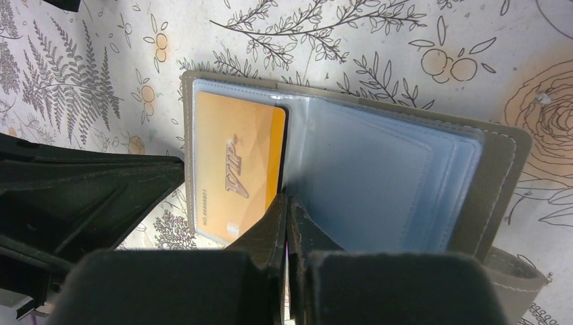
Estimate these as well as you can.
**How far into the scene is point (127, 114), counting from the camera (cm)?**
20.8 centimetres

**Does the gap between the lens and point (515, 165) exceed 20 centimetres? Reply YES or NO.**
NO

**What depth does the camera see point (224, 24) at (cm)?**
14.9 centimetres

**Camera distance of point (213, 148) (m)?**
0.156 metres

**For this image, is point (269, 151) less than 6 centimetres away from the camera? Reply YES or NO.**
NO

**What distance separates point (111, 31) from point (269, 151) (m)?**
0.147 metres

